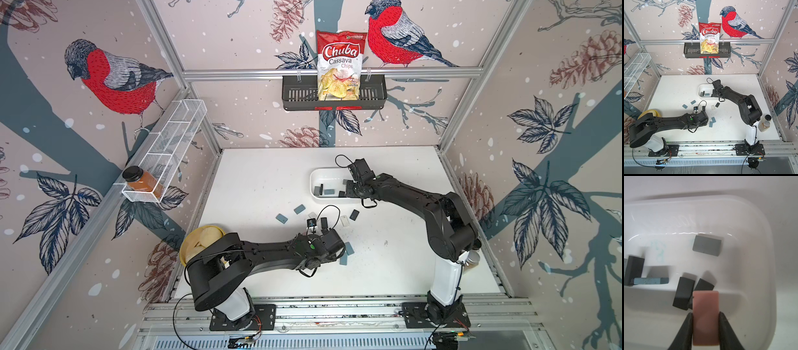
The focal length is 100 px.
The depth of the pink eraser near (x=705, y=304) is 9 centimeters.
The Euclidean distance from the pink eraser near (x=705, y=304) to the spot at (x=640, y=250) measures 16 centimeters.
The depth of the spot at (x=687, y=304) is 15 centimeters.
